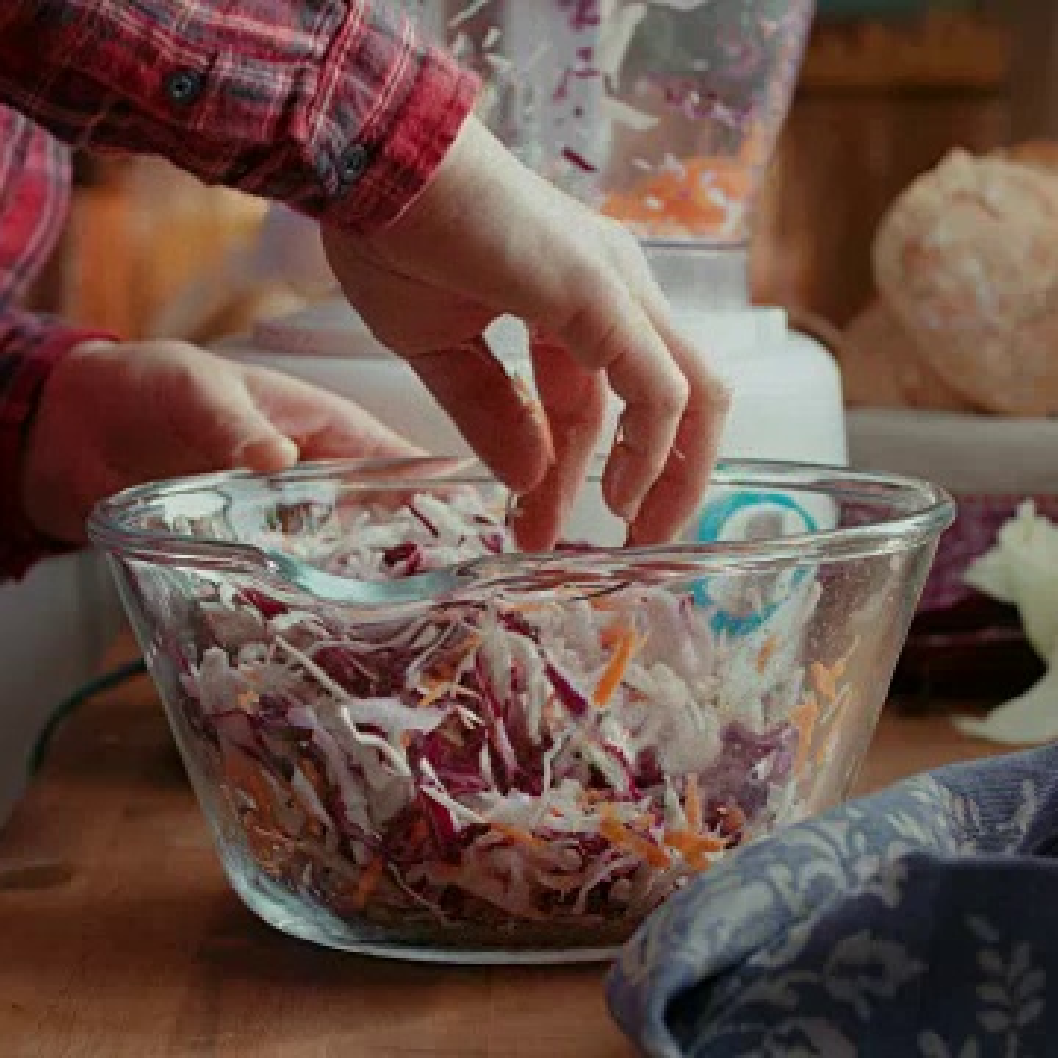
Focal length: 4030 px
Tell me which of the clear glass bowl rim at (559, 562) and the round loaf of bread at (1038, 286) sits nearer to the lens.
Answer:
the clear glass bowl rim
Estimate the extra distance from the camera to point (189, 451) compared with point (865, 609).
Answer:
25 cm
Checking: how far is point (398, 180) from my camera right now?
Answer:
120 cm
